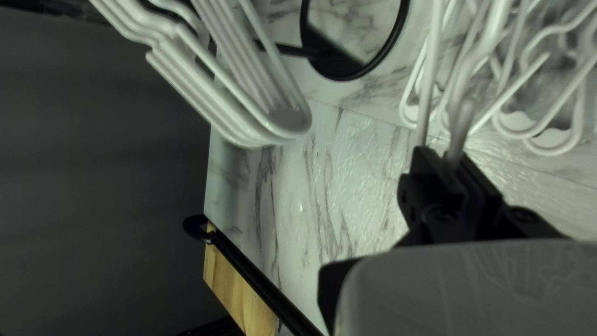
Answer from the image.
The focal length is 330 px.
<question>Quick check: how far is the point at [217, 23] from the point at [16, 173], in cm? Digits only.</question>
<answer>61.0</answer>
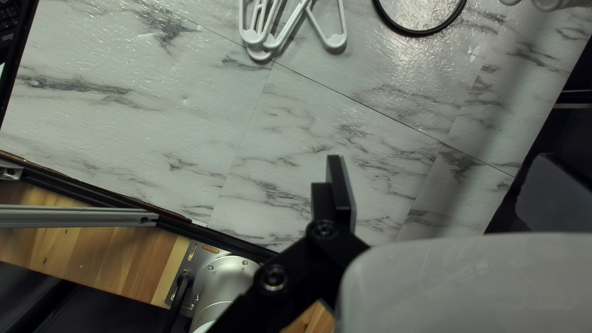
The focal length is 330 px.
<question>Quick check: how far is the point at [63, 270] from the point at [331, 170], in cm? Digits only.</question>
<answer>56.3</answer>
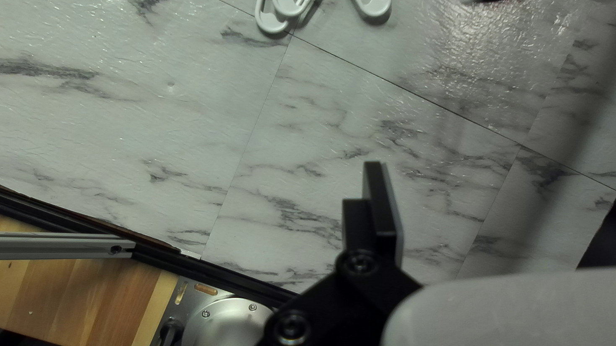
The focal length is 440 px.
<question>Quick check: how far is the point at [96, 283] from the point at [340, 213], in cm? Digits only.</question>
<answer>29.8</answer>
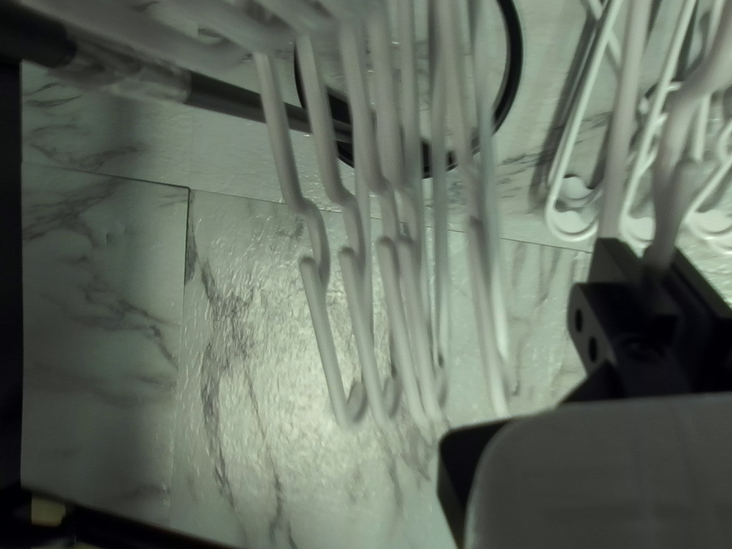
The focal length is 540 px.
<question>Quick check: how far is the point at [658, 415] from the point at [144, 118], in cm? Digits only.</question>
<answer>45.6</answer>
